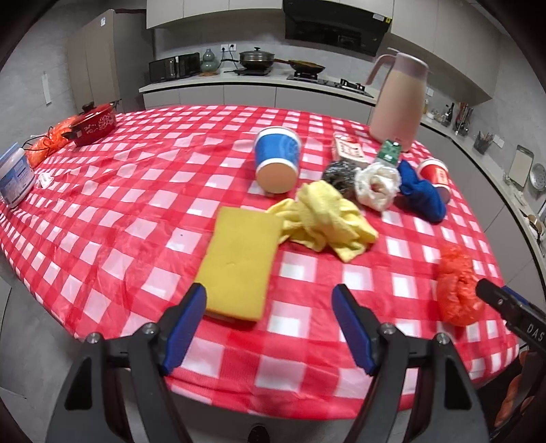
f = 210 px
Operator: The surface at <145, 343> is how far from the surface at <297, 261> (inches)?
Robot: 6.6
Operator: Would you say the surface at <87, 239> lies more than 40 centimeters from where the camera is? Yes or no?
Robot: no
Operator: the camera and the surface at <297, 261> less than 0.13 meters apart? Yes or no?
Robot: no
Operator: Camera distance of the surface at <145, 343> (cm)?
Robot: 6.2
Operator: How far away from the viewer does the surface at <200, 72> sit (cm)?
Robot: 161.1
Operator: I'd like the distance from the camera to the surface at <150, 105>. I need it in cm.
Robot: 157.9
